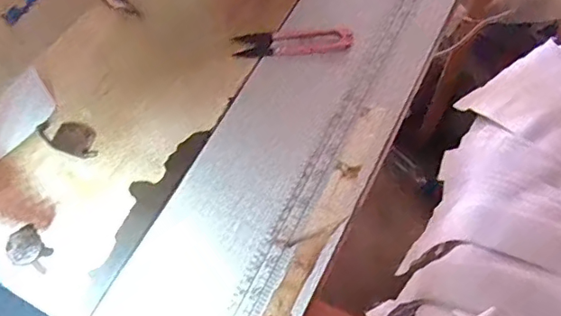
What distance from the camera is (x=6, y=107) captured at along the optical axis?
15.56 inches

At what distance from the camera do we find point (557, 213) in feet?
1.93

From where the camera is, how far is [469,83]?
1.05 m

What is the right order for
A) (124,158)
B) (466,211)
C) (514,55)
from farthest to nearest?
(514,55), (466,211), (124,158)

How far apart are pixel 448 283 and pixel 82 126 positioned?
43.7 centimetres

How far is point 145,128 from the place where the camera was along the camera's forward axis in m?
0.41

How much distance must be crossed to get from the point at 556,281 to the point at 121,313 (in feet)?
1.55

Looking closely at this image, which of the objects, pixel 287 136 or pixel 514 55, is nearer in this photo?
pixel 287 136

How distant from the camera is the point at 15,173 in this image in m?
0.39

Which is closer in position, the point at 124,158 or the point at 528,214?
the point at 124,158

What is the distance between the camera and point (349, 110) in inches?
16.39

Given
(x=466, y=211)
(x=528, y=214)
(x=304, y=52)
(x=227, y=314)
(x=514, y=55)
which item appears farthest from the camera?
(x=514, y=55)

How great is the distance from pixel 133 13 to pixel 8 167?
6.65 inches

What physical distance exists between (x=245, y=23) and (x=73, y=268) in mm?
243

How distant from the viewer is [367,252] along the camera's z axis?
1195 millimetres

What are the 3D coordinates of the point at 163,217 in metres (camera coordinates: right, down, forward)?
(-0.087, 0.044, 0.379)

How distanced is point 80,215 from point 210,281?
0.11 meters

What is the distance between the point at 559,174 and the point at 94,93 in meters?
0.53

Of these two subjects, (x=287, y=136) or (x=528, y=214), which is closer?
(x=287, y=136)

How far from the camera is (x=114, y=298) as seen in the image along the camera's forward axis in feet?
1.16

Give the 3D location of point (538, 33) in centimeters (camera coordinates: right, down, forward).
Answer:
(43.4, -20.9, 85.9)

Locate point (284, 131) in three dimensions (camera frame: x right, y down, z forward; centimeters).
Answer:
(0.3, -2.1, 40.8)

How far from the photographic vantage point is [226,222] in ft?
1.24
